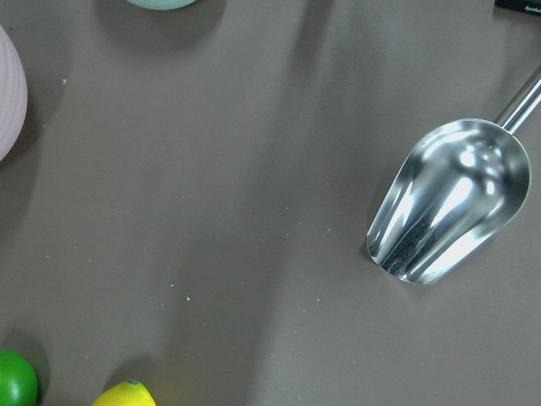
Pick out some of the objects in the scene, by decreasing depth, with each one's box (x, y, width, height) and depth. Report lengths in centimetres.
green lime: [0, 349, 38, 57]; 33.8 cm
metal scoop: [367, 67, 174, 217]; 32.9 cm
pink round object: [0, 26, 28, 134]; 32.2 cm

